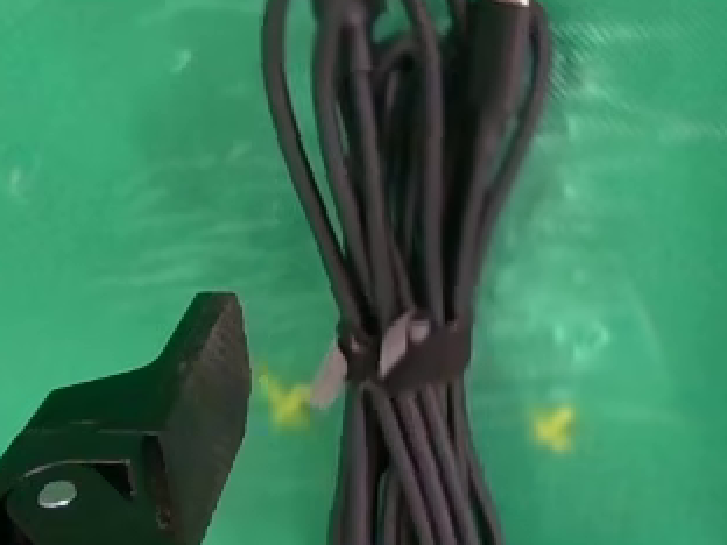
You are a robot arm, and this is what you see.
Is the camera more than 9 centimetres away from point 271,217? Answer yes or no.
Yes.

